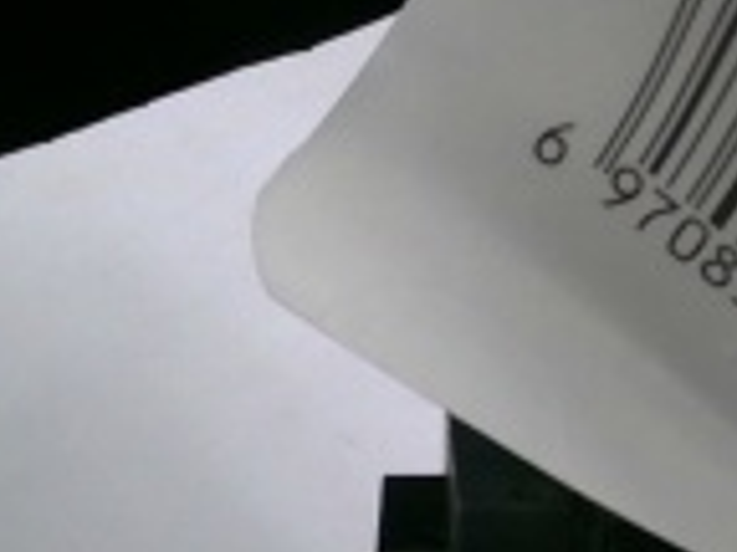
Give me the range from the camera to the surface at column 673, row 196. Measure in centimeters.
approximately 7.6 centimeters
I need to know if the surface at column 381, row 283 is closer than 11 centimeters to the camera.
yes
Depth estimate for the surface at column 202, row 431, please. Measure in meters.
approximately 0.257 meters
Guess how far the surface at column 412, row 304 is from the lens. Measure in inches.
approximately 3.4 inches
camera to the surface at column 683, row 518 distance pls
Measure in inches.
approximately 3.0 inches
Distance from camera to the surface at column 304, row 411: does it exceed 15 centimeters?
yes
